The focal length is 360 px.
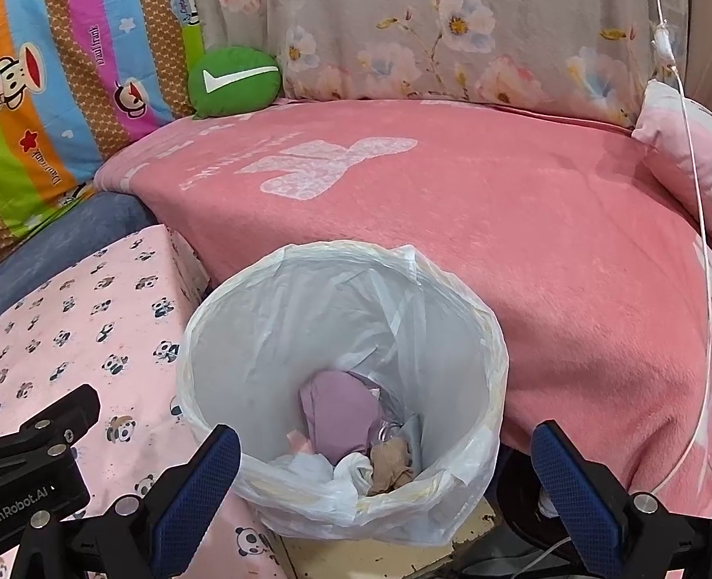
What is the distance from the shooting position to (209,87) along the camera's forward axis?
1087mm

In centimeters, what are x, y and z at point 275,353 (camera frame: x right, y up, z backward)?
(-8.9, -6.9, -39.0)

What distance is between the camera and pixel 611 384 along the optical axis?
235mm

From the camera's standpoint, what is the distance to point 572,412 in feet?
0.87

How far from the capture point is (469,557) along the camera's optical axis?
27.02 inches

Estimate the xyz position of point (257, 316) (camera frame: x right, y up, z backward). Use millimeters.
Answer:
(-97, -25, -345)

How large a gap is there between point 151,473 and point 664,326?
0.43 m

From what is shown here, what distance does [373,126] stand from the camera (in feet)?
2.28

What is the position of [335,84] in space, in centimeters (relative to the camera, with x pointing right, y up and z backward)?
(-7.9, 68.3, -106.6)

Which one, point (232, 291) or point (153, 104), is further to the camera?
point (153, 104)

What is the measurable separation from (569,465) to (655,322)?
0.25 metres

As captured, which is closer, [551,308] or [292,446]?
[551,308]

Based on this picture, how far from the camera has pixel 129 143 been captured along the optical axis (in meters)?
1.00

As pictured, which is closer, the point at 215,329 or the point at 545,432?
the point at 545,432

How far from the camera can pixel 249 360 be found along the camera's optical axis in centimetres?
35.4

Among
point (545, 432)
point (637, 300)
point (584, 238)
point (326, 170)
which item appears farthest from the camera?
point (326, 170)

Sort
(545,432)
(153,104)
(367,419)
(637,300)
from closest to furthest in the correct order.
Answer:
(545,432) → (637,300) → (367,419) → (153,104)

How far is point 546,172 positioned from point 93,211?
3.461 ft

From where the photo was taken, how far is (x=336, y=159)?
54.9cm

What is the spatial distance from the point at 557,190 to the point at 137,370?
524 millimetres

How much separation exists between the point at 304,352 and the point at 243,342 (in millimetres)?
97

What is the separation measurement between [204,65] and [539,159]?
3.961 feet

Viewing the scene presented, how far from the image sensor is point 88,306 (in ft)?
1.33
